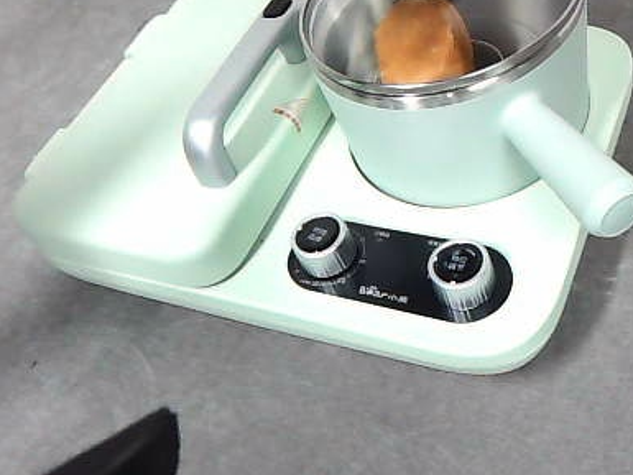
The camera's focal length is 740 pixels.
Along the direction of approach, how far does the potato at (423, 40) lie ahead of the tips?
About 30.9 cm
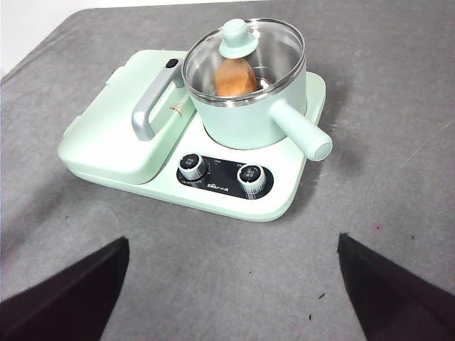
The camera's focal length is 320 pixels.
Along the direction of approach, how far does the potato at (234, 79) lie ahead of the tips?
About 30.8 cm
